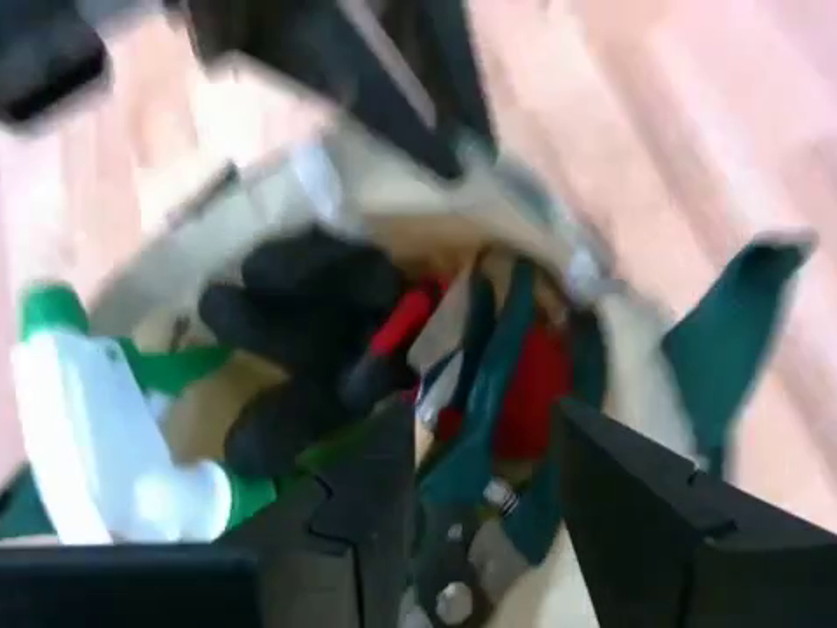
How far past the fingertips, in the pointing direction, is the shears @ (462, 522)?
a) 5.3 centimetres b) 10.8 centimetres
a) 5.3 centimetres
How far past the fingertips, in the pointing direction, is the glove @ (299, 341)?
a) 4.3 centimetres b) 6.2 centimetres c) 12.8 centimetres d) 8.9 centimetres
b) 6.2 centimetres
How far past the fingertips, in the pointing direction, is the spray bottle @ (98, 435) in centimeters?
1.4 centimetres
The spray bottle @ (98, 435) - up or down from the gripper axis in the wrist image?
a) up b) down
b) down
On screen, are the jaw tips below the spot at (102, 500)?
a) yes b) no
b) no
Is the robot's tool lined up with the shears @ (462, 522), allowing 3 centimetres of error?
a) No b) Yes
a) No
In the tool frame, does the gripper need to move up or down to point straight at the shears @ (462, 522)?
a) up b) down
b) down
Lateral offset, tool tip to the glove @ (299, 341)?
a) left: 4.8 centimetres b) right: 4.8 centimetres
a) left: 4.8 centimetres
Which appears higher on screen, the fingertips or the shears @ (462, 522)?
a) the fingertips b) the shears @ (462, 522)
a) the fingertips
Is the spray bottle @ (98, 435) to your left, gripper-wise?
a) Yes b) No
a) Yes
